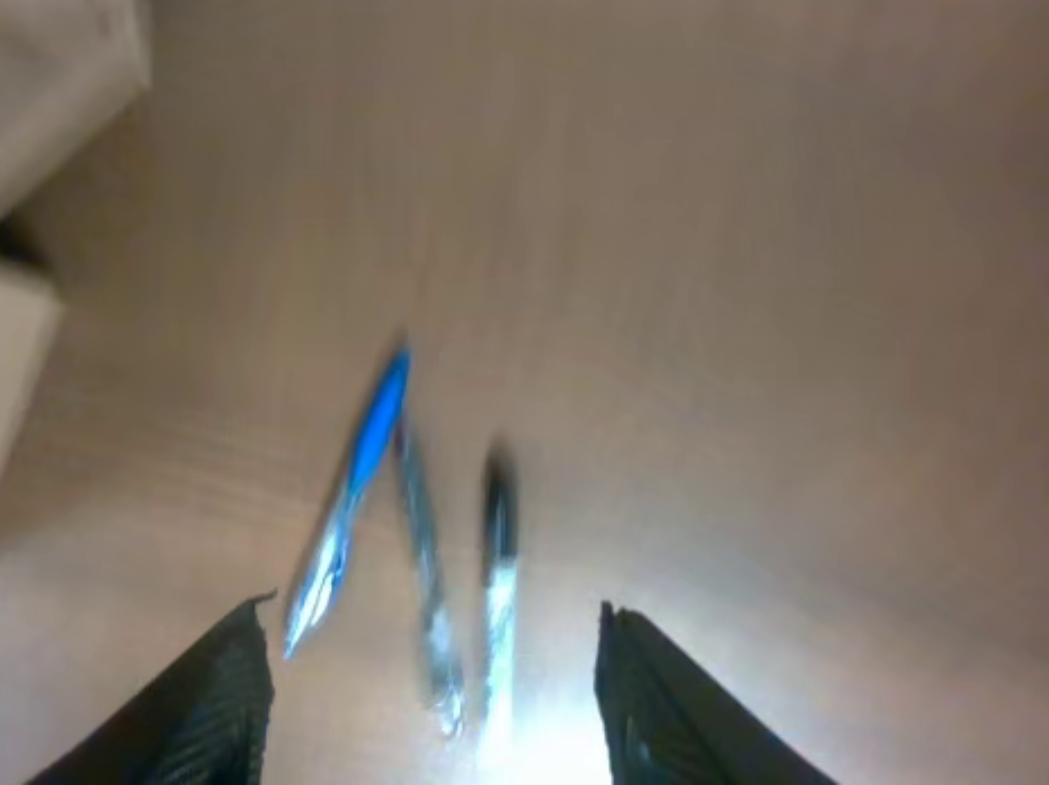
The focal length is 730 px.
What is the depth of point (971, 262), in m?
0.351
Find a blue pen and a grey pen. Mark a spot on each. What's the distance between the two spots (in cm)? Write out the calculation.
Blue pen: at (325, 560), depth ≈ 33.6 cm
Grey pen: at (436, 634), depth ≈ 33.7 cm
Difference in the image plane ≈ 6.2 cm
Depth difference = 33.7 - 33.6 = 0.1 cm
Distance = √(difference in the image plane² + depth difference²) = √(6.2² + 0.1²) = 6.2 cm
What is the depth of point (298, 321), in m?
0.335
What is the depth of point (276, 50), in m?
0.333
